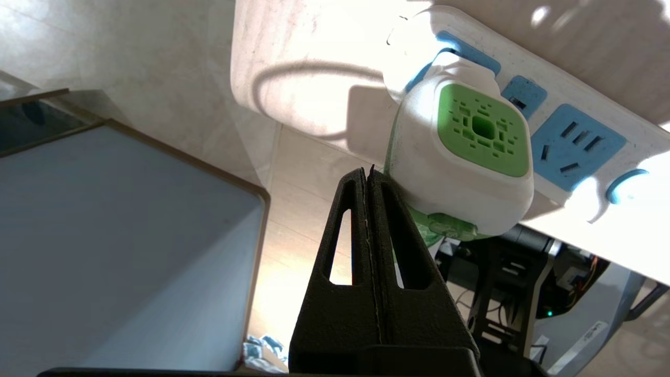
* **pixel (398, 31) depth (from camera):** 200 millimeters.
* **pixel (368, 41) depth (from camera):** 211 millimeters.
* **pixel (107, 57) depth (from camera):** 1341 millimeters.
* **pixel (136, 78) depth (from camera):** 1329 millimeters.
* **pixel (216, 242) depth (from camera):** 1098 millimeters.
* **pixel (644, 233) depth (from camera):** 210 millimeters.
